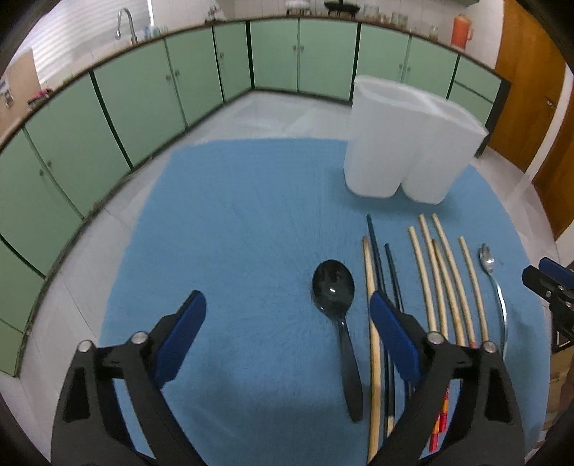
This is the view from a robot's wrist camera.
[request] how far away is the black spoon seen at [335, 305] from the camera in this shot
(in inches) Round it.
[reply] 6
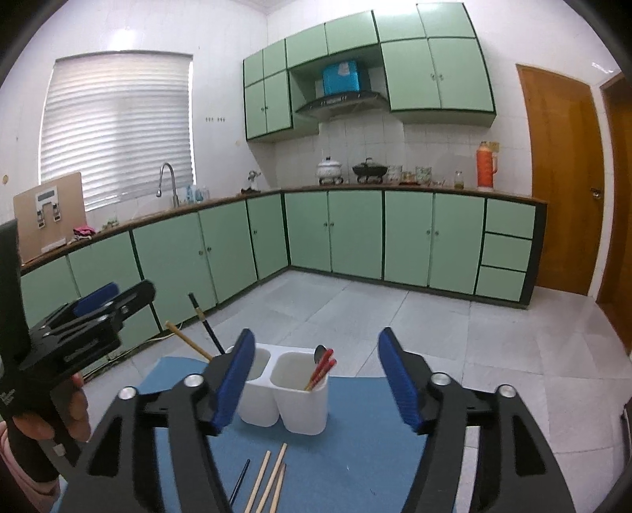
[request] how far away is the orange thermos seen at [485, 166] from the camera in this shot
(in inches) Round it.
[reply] 49
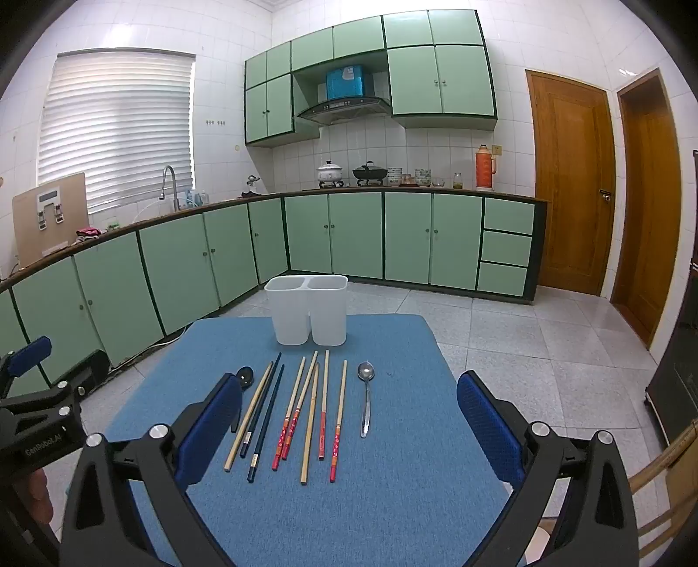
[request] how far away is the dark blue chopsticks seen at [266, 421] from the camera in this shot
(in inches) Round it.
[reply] 13
